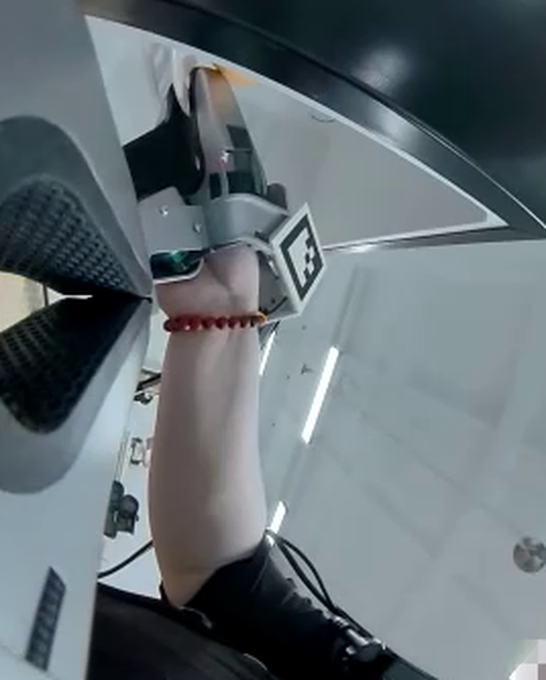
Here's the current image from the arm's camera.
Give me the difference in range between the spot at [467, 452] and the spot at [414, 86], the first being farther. Looks like 2.46 m.
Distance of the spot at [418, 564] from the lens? Its depth is about 2.71 m.
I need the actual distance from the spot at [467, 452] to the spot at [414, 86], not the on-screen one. Somewhere around 3.26 m.
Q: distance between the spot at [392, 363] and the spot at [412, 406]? Around 0.64 m, point to point.
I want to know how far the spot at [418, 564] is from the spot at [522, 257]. I get 3.17 m.
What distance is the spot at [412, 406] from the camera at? Roughly 3.32 m.
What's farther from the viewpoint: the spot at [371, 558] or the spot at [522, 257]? the spot at [371, 558]
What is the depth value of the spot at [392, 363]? Around 3.76 m.
